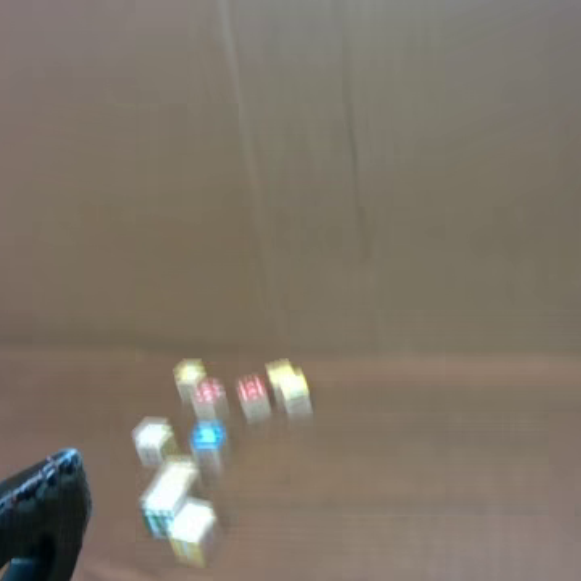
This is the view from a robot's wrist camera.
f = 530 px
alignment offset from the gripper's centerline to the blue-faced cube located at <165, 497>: left 159 mm, down 300 mm
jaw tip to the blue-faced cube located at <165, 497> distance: 440 mm
